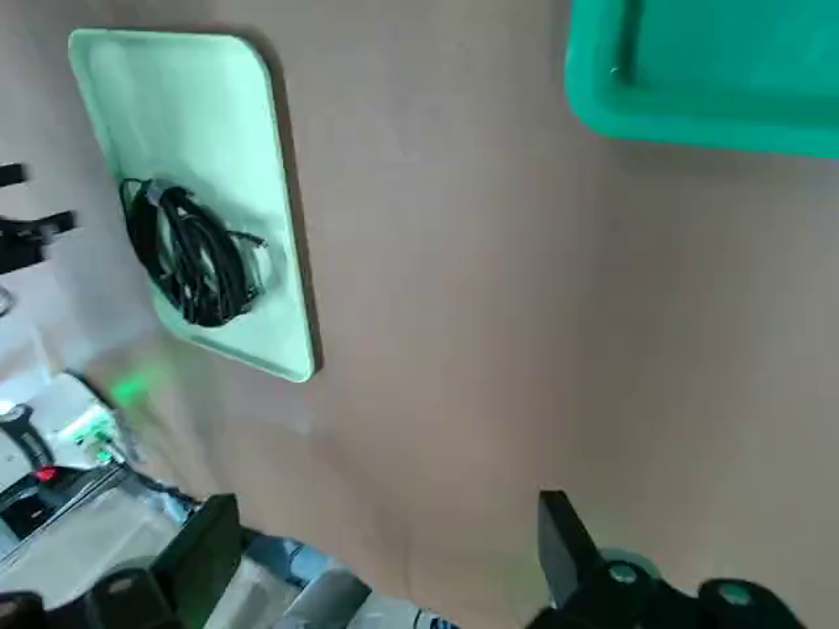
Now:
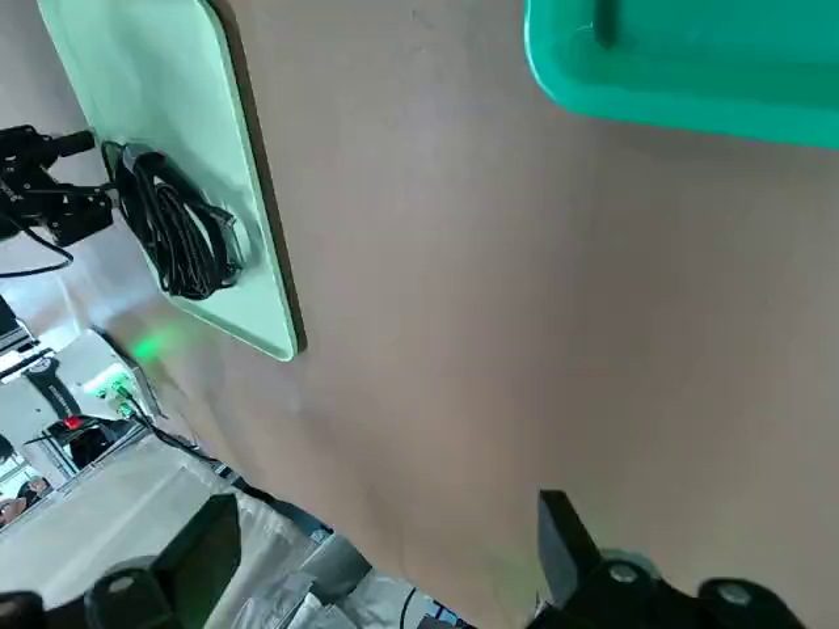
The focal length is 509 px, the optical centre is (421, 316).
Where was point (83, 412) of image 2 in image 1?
[57, 461]
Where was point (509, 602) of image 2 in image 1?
[523, 604]
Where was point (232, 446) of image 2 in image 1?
[221, 481]
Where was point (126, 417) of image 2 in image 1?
[104, 463]
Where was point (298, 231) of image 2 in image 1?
[325, 253]
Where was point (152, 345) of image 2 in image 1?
[136, 385]
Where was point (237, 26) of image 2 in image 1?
[282, 69]
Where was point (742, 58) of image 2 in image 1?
[735, 91]
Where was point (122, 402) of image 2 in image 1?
[100, 448]
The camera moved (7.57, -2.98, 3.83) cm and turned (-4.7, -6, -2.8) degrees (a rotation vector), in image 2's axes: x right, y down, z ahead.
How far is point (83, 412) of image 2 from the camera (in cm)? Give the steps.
In image 1: (57, 461)
Lens distortion: small
With the camera's turn undone = (57, 461) rotated by (4.7, 6, 2.8) degrees = (133, 394)
Disparity in x = 133 - 83 = 50 px
Pixels from centre = 133 - 421 = -288 px
Depth = (focal length * move right - pixels from centre * move ahead) / disparity = (509 * 7.57 - (-288) * 3.83) / 50 = (3853.13 - (-1103.04)) / 50 = 4956.17 / 50 = 99.1 cm
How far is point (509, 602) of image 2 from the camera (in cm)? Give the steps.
In image 1: (523, 604)
Lens distortion: small
With the camera's turn undone = (523, 604) rotated by (4.7, 6, 2.8) degrees = (561, 563)
Disparity in x = 561 - 509 = 52 px
Pixels from centre = 561 - 421 = 140 px
Depth = (focal length * move right - pixels from centre * move ahead) / disparity = (509 * 7.57 - 140 * 3.83) / 52 = (3853.13 - 536.2) / 52 = 3316.93 / 52 = 63.8 cm
